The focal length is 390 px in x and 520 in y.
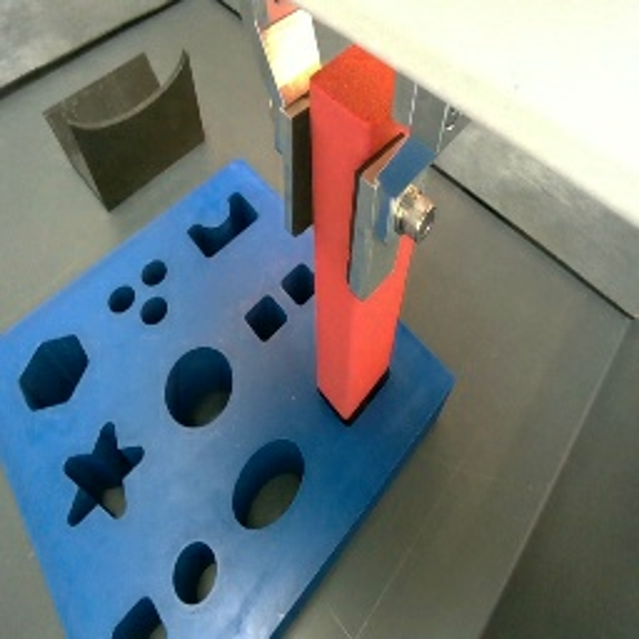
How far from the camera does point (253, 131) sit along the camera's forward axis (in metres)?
0.44

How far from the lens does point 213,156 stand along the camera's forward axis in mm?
420

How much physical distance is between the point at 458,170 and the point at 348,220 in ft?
0.96

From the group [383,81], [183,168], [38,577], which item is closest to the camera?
[383,81]

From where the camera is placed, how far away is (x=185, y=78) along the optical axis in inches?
15.04

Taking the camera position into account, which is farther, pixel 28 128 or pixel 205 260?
pixel 28 128

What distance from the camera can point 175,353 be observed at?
25.8 centimetres

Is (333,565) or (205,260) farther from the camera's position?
(205,260)

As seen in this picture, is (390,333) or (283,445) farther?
(283,445)

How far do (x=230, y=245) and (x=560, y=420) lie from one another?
0.27 metres

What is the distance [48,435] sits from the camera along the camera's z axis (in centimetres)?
23.4

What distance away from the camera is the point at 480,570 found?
24.7cm

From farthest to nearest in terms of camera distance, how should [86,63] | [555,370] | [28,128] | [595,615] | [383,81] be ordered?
[86,63], [28,128], [555,370], [595,615], [383,81]

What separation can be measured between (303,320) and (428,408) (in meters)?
0.09

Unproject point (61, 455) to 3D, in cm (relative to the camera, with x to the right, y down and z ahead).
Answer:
(-14.8, 5.9, 22.9)

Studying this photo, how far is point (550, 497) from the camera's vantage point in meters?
0.26

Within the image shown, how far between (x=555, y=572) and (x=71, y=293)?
33.9 centimetres

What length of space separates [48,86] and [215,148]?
0.790 feet

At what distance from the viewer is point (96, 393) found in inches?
9.69

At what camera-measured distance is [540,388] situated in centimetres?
30.0

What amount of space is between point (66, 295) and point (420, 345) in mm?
251

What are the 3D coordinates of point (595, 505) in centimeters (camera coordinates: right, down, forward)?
(16.5, 8.0, 22.5)

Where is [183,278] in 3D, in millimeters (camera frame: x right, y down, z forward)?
(-94, -24, 285)
